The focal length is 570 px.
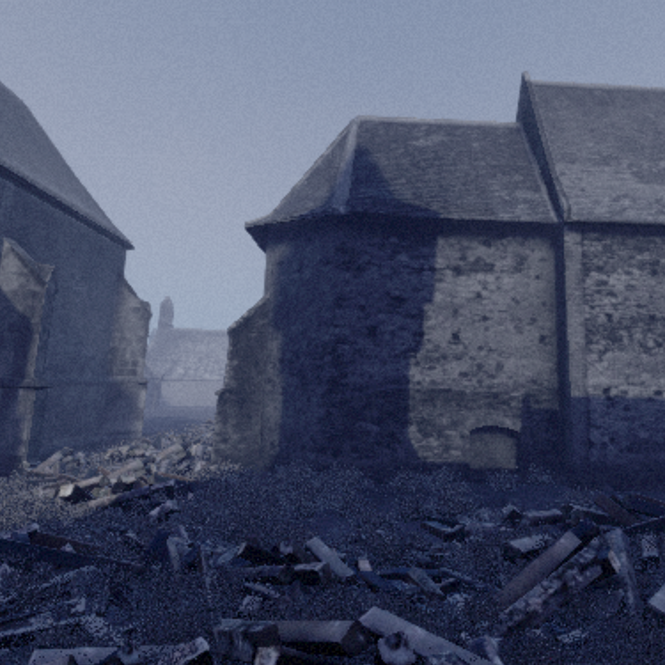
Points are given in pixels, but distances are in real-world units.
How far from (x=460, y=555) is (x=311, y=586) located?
2.07 m

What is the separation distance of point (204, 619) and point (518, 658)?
105 inches

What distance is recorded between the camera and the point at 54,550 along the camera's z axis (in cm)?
785

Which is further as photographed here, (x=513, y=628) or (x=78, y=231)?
(x=78, y=231)

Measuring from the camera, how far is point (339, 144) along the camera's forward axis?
734 inches

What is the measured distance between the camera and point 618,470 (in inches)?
553

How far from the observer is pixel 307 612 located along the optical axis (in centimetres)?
542

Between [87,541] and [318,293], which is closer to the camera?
[87,541]

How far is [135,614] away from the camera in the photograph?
6257 millimetres

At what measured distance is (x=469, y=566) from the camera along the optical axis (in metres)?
7.30

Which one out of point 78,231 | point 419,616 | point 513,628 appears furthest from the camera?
point 78,231

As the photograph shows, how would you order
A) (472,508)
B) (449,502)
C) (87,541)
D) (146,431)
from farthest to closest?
(146,431) > (472,508) > (449,502) > (87,541)

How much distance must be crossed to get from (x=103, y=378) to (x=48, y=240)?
6.16 meters

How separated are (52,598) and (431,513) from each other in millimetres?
6310

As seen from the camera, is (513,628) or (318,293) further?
(318,293)

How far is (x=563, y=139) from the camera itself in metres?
16.8

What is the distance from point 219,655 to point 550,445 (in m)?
11.8

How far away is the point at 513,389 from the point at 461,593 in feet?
29.1

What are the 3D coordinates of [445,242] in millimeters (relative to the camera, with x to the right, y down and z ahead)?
(3240, -2566, 15457)

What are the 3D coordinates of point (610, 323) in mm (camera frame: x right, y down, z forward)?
(7450, -243, 14362)

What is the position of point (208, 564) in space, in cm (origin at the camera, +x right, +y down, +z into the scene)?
(-137, 264, 719)

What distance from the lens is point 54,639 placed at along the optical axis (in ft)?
17.9

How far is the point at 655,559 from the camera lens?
23.3 ft
